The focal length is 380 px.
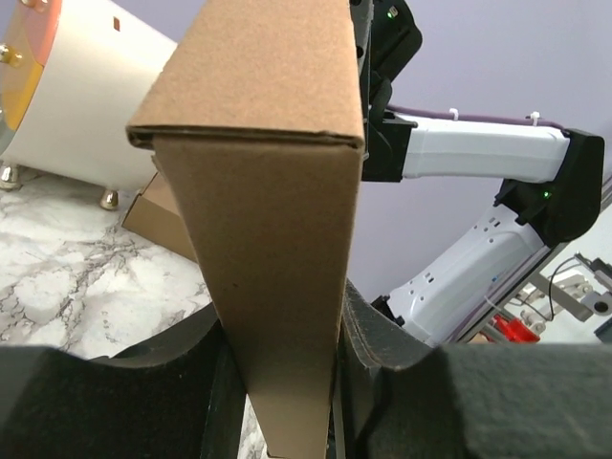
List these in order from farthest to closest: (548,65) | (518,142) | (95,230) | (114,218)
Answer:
(548,65) > (114,218) > (95,230) > (518,142)

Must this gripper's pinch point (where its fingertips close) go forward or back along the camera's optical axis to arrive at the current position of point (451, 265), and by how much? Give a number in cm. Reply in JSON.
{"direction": "forward", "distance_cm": 31.9}

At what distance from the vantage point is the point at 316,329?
0.090 m

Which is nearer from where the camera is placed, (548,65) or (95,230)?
(95,230)

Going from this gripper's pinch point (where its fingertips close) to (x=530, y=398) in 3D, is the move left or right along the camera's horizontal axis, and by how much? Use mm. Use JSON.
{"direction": "right", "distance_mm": 26}

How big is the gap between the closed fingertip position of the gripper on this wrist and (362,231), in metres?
0.651

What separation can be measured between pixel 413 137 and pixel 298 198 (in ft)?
1.028

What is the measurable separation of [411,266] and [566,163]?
44.9 cm

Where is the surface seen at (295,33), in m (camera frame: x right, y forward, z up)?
(-0.003, 0.073, 0.040)

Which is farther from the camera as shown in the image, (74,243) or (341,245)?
(74,243)

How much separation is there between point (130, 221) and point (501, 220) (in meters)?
0.500

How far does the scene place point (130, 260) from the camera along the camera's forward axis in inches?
19.61

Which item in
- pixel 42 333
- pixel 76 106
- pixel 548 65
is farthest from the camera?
pixel 548 65

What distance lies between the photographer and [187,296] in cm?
51.2

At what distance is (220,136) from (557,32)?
0.807 metres

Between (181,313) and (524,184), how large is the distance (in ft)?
1.458

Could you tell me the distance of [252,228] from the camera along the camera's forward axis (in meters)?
0.066

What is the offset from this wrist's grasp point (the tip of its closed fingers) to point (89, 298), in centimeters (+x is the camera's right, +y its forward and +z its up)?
(-23.5, 26.0, -5.2)

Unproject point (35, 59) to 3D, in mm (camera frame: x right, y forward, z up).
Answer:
(-282, 382, 180)

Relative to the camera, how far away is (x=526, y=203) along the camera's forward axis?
0.426 m

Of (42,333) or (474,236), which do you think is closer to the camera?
(42,333)

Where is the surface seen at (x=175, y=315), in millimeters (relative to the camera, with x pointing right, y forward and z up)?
(-168, 469, -101)

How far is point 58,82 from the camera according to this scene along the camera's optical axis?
392 mm

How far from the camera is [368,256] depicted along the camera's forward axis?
2.651 feet

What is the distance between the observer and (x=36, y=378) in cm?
3.2

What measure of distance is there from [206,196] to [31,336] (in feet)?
1.231

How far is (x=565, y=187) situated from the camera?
0.391 m
